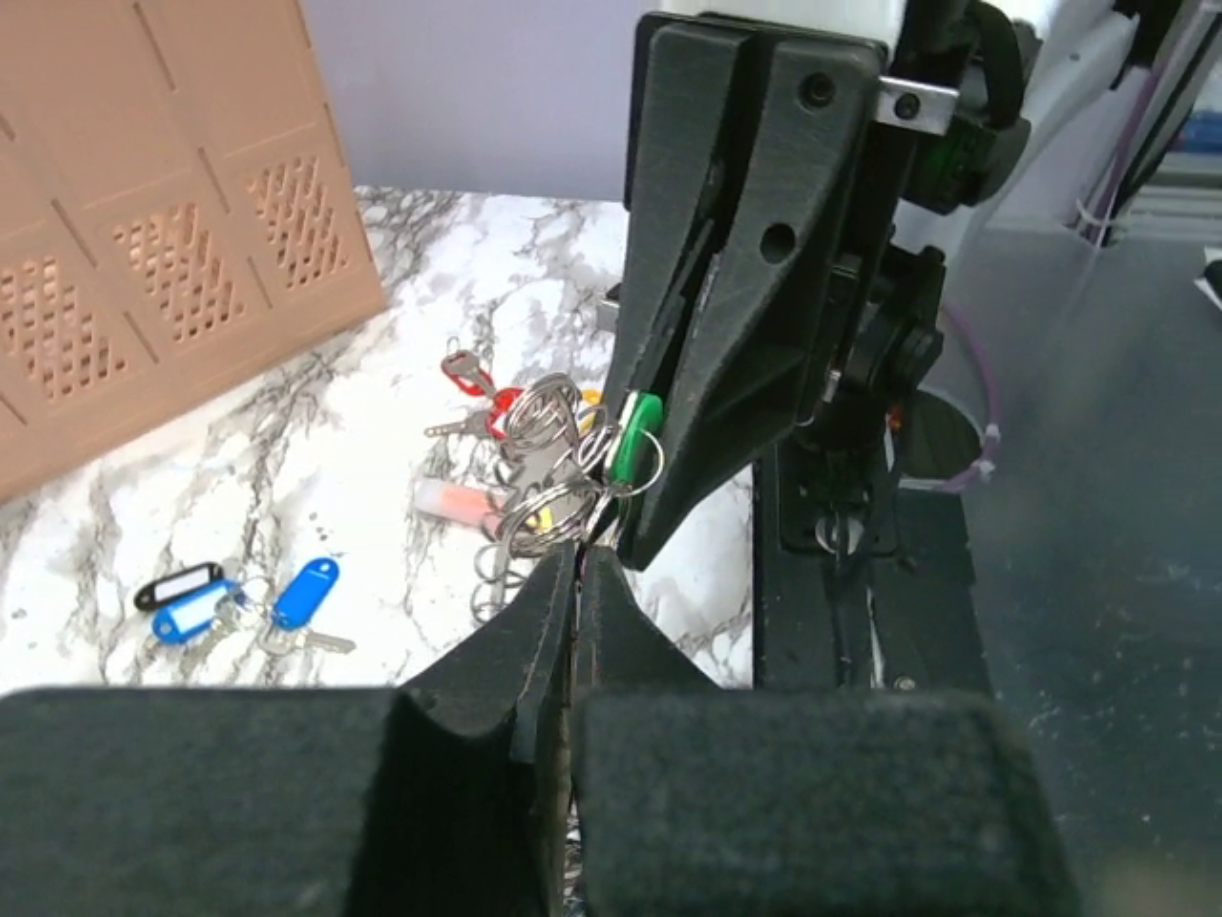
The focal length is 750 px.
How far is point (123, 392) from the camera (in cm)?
47.9
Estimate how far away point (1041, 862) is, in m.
0.03
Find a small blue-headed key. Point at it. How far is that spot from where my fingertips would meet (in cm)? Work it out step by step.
Where the fingertips would meet: pixel (583, 562), depth ≈ 14.9 cm
Small blue-headed key: pixel (312, 583), depth ≈ 43.2 cm
Forward = object depth - fingertip depth = 43.2 - 14.9 = 28.3 cm
Right of the fingertips ≈ -17.0 cm
Down from the fingertips ≈ 4.8 cm
Distance = sqrt(forward^2 + right^2 + down^2) = sqrt(28.3^2 + (-17.0)^2 + 4.8^2) = 33.4 cm
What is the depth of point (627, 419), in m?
0.17
